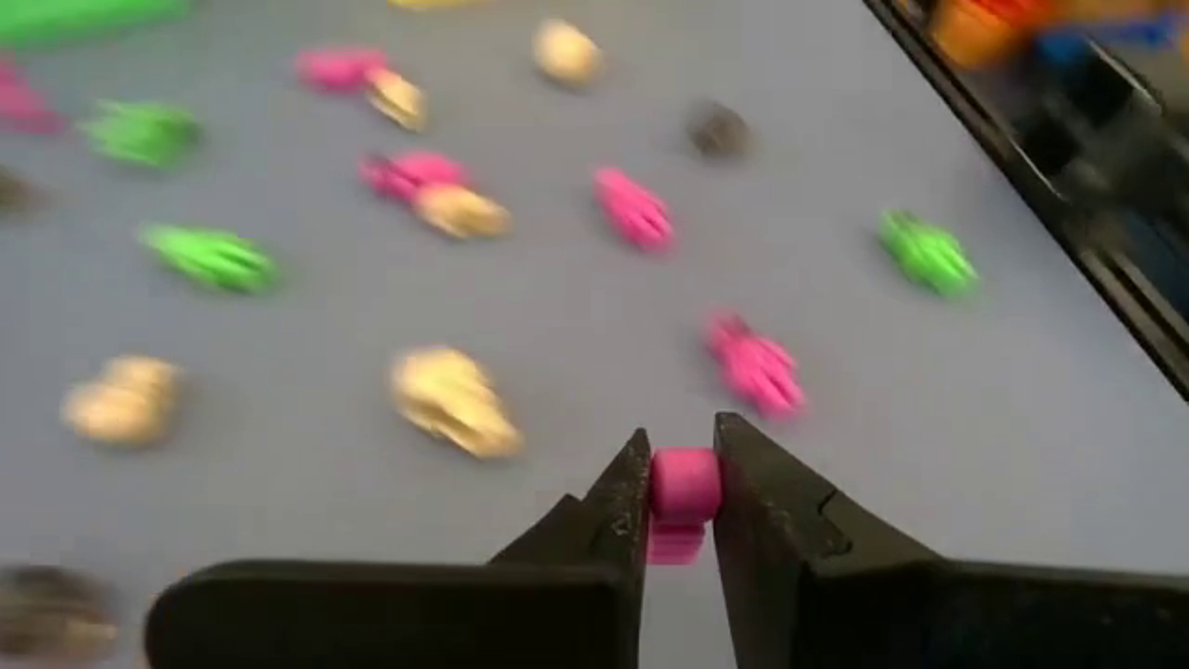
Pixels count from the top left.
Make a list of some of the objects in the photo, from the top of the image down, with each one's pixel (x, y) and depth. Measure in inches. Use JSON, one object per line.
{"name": "beige plastic toy", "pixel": [563, 52], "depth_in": 10.6}
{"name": "pink plastic toy", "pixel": [348, 69], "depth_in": 10.3}
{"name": "beige plastic toy", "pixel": [391, 93], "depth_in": 9.8}
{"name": "dark brown round object", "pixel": [716, 131], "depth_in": 9.7}
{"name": "green plastic toy", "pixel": [153, 134], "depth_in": 8.8}
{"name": "pink plastic toy", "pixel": [402, 177], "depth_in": 8.7}
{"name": "beige plastic toy", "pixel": [456, 210], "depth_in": 8.3}
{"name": "pink plastic toy", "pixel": [640, 216], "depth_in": 8.4}
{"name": "green plastic toy", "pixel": [929, 255], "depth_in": 8.2}
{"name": "green plastic toy", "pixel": [214, 259], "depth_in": 7.5}
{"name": "pink plastic toy", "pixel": [757, 368], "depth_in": 7.0}
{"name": "beige plastic toy", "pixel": [441, 391], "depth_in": 6.2}
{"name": "beige plastic toy", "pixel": [130, 406], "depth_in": 6.2}
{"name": "dark brown round object", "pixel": [45, 612], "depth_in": 5.0}

